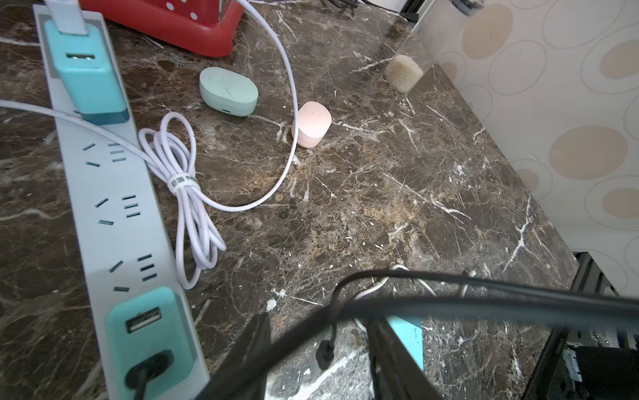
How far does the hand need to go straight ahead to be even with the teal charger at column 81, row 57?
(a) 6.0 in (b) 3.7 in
(b) 3.7 in
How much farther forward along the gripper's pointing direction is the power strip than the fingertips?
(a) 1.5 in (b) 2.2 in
(b) 2.2 in
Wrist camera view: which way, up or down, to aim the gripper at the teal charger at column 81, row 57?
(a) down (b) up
(b) up
